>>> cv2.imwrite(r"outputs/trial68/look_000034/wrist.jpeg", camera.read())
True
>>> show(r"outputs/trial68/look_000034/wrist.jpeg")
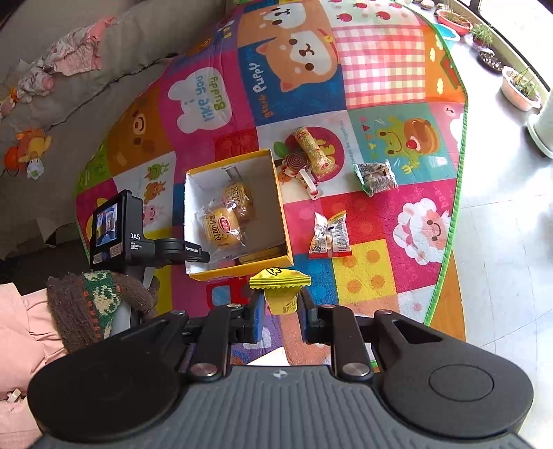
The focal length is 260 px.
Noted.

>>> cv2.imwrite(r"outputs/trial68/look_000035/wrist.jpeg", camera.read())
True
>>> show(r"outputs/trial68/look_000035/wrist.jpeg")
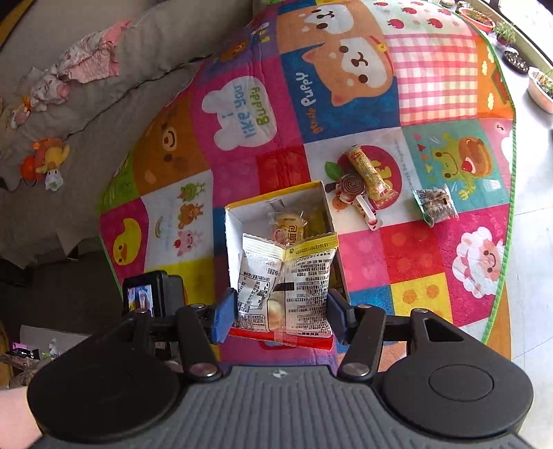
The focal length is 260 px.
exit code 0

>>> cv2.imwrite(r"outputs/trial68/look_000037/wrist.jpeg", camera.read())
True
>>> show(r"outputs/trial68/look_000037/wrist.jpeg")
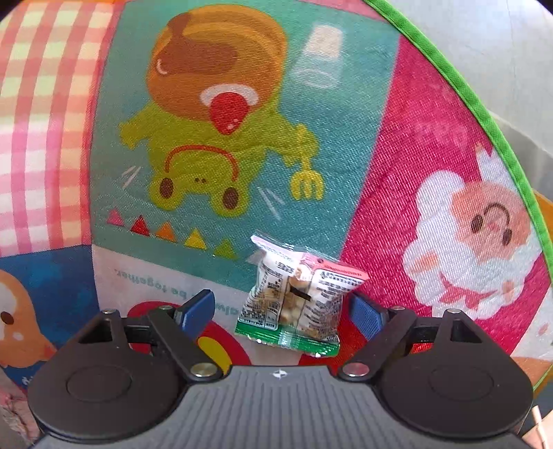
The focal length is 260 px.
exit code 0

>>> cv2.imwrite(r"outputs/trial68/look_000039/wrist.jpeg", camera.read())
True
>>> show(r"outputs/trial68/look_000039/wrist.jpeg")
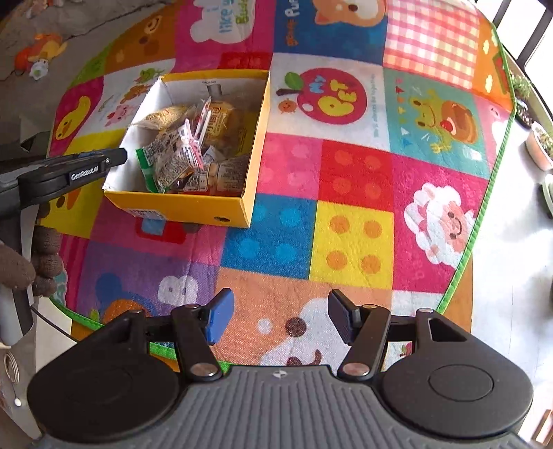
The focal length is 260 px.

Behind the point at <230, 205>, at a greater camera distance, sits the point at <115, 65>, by 151 mm.
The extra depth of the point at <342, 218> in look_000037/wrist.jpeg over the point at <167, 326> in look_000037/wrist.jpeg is 59 mm.
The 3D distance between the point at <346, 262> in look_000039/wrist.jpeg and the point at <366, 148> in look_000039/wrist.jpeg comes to 163 mm.
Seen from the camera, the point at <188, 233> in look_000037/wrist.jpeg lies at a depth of 156 mm.
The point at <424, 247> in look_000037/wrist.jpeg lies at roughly 129 mm from the camera.
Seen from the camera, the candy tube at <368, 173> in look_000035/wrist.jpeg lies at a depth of 412 mm.
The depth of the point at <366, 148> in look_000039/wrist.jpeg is 328 mm.
